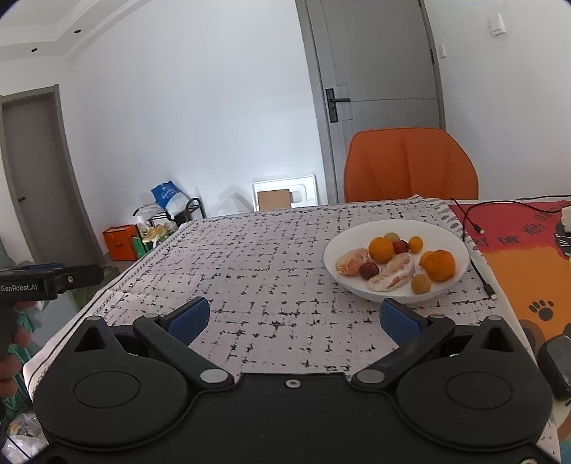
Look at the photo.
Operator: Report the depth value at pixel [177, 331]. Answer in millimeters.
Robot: The depth is 96 millimeters.
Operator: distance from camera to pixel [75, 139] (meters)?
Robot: About 2.01 meters.
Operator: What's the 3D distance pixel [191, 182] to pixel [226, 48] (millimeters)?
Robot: About 1116 millimeters.
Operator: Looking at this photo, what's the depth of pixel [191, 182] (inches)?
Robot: Maybe 81 inches.
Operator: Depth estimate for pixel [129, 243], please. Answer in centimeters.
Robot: Maybe 222 centimeters.
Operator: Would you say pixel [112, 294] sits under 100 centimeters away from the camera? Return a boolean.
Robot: true
